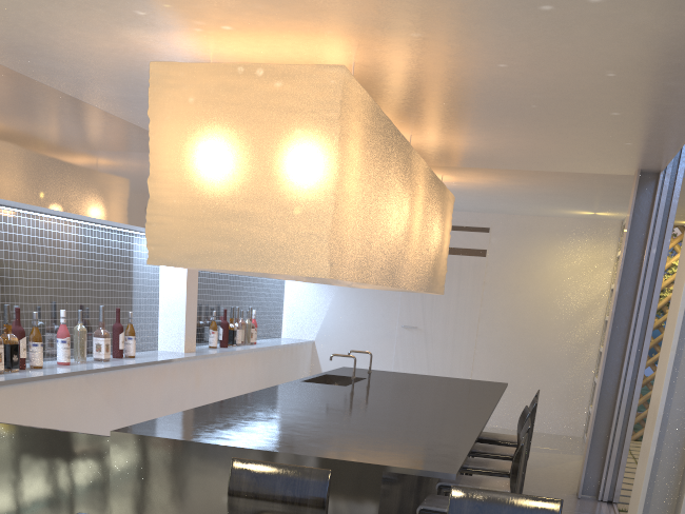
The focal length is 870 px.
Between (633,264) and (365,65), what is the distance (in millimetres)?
1692

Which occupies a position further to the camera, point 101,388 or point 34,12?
point 101,388

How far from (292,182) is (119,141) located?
4.57ft

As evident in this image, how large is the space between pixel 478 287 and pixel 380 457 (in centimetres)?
365

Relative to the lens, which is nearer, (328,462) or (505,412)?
(328,462)

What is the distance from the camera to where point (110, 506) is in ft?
6.60

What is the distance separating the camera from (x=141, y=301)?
375 centimetres

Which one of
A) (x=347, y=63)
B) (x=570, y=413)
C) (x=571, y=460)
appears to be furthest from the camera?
(x=570, y=413)

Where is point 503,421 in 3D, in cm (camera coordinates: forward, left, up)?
(545, -101, -98)

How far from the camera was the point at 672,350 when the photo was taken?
1.70 m

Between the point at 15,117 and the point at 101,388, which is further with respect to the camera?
the point at 101,388

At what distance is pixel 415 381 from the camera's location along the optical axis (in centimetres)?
397

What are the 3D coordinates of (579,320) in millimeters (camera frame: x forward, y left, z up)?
(5396, -1394, -377)

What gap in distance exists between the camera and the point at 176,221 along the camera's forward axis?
83.6 inches

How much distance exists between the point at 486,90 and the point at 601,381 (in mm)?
1479

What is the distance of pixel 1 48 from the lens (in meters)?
2.44

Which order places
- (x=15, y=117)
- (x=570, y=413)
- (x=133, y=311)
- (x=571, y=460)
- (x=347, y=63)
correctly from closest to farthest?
(x=347, y=63) < (x=15, y=117) < (x=133, y=311) < (x=571, y=460) < (x=570, y=413)

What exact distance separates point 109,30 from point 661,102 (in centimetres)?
134

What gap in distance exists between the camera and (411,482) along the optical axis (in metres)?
2.38

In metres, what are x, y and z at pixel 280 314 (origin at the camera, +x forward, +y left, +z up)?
(5.74, 0.39, -0.35)

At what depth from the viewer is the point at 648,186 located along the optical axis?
141 inches

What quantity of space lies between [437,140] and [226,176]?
1304 mm

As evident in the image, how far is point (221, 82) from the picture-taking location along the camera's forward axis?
2.11m
